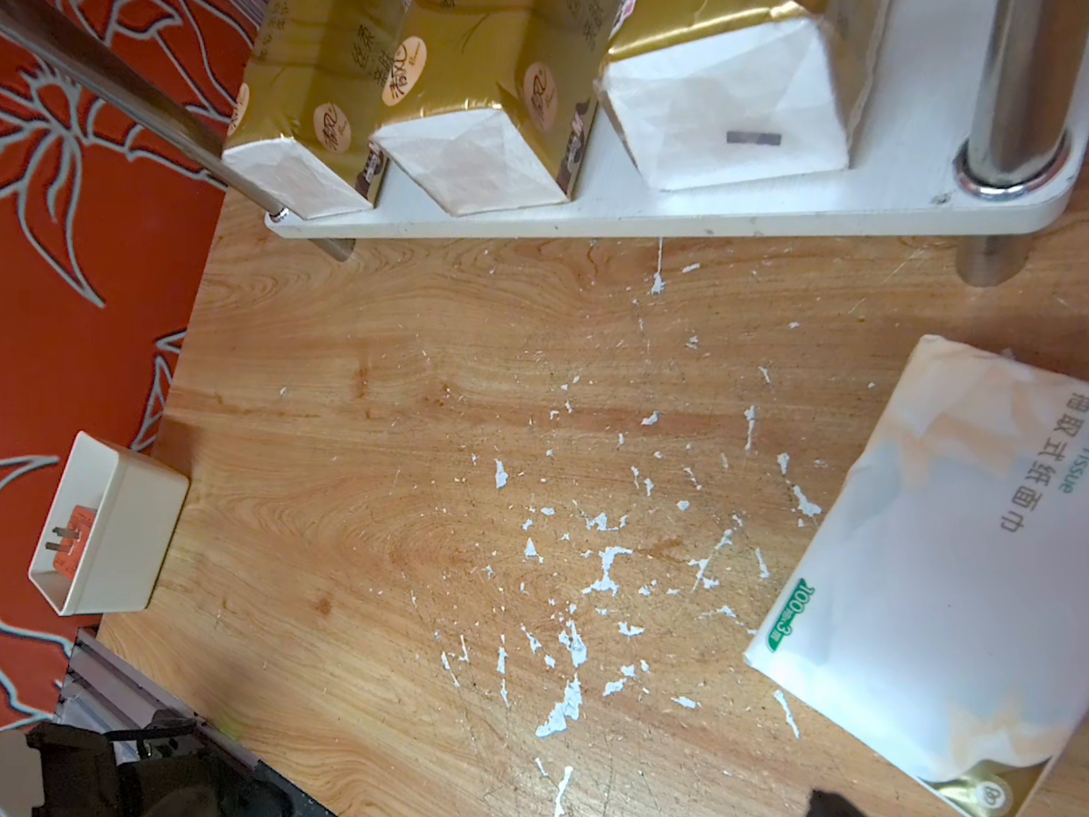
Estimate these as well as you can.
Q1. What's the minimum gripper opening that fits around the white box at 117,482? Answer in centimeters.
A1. 12.3 centimetres

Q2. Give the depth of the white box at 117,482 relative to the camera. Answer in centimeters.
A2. 53.8 centimetres

